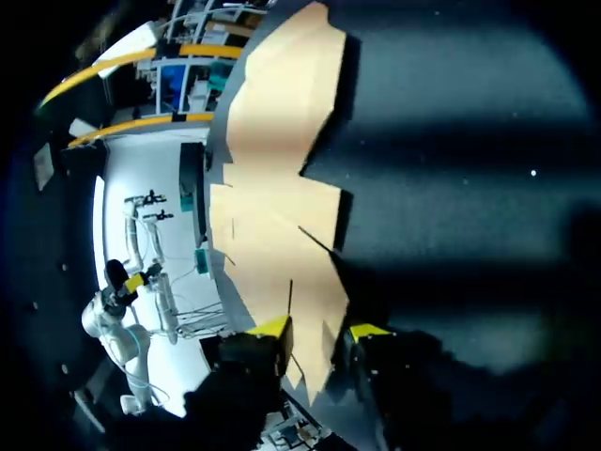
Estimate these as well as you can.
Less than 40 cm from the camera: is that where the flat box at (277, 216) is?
yep
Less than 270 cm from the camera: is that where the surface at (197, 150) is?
yep
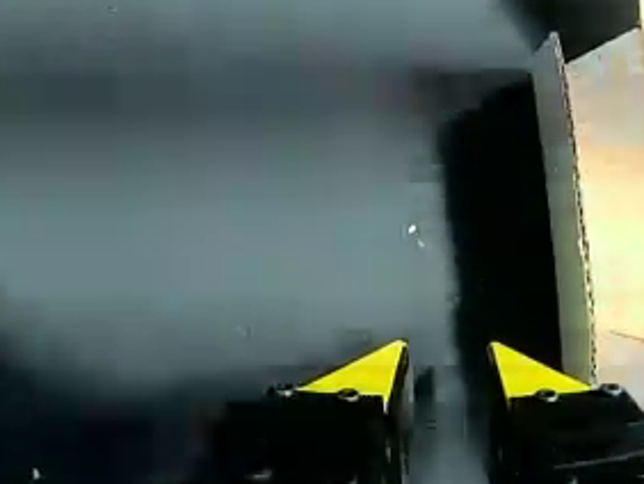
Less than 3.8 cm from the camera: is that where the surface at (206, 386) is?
nope
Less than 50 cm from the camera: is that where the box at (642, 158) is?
yep
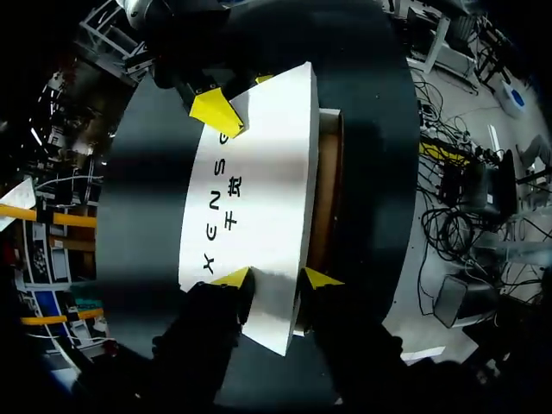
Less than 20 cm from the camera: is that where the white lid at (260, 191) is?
yep
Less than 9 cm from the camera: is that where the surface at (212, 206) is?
nope
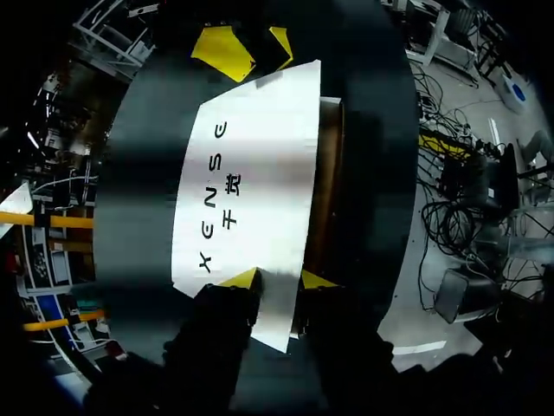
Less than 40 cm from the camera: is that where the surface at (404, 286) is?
nope
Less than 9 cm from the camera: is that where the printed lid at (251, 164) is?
nope
